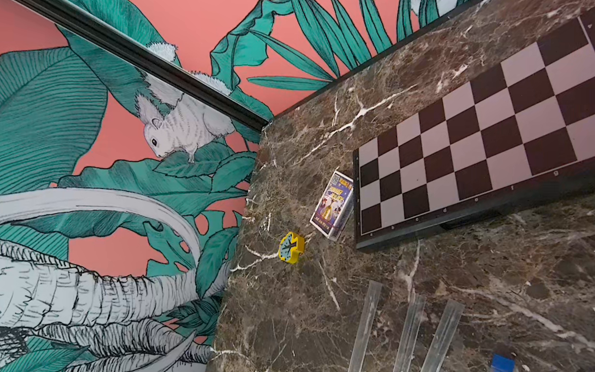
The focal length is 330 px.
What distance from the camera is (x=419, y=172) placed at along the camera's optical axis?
15.08 inches

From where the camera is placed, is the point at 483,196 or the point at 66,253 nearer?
the point at 483,196

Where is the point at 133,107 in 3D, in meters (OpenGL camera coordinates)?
(-0.362, 0.159, -0.717)

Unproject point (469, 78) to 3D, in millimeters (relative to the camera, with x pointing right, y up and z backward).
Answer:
(208, 121, -409)

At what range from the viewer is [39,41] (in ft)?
2.066

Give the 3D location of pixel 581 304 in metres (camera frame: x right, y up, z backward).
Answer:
(0.221, -0.086, -0.257)

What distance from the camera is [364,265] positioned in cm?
43.7

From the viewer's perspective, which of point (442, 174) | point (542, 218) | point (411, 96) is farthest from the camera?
point (411, 96)

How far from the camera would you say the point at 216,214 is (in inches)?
31.37

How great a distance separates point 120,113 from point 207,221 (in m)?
0.290

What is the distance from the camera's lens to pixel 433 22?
509mm

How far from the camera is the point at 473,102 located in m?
0.358

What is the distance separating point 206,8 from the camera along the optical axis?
596 mm

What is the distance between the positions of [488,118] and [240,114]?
627 mm

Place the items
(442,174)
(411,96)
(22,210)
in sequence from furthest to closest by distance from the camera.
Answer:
(22,210) > (411,96) > (442,174)

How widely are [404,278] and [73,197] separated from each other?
61.6cm

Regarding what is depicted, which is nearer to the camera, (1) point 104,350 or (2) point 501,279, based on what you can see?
(2) point 501,279

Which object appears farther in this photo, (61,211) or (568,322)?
(61,211)

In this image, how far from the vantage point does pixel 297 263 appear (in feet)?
1.811

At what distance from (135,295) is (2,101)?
0.414 m

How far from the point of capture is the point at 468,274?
330 millimetres

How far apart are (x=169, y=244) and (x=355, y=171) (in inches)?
18.38

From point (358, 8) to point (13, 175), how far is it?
653 millimetres
